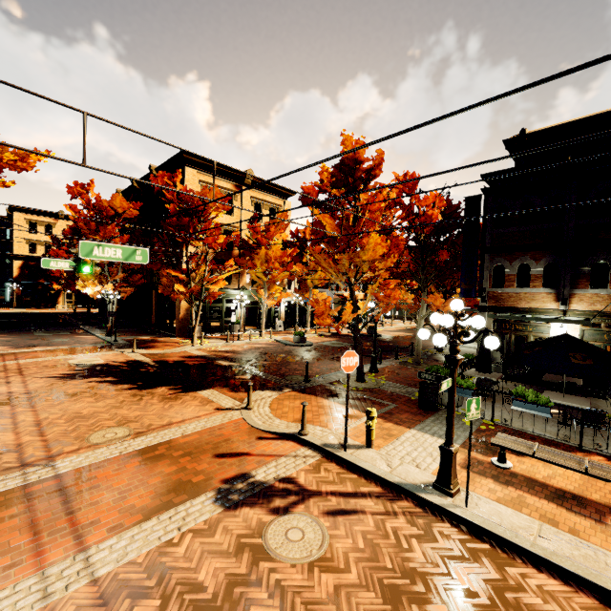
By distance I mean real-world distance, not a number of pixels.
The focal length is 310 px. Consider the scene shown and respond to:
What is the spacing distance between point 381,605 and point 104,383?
12.2 metres

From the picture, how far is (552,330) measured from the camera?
43.2ft

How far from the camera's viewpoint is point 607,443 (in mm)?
7555

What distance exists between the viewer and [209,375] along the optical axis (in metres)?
13.8

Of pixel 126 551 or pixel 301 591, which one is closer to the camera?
pixel 301 591

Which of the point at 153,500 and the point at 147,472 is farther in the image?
the point at 147,472

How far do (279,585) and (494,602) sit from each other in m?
2.75

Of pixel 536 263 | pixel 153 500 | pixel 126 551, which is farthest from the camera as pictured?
pixel 536 263

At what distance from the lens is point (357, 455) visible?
707 centimetres

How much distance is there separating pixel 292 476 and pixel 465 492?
339 cm

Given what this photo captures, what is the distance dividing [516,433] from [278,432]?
6741 millimetres

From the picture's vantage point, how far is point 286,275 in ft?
84.2

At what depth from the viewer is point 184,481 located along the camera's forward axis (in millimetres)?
6082

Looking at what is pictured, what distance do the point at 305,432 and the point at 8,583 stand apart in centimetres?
556

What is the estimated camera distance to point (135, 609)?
143 inches

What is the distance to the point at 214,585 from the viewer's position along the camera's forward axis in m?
3.97

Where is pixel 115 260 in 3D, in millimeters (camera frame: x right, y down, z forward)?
(-5440, -1295, 8727)

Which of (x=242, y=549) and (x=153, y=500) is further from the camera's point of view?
(x=153, y=500)

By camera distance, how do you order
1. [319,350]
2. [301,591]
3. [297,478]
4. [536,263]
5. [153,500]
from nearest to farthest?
[301,591] → [153,500] → [297,478] → [536,263] → [319,350]

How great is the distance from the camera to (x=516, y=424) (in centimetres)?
927

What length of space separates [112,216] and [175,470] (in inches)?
894

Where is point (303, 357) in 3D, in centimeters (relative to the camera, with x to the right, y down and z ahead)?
(-14, 316, 1855)

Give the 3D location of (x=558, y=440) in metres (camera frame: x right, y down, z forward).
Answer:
(6.86, 3.67, 8.30)
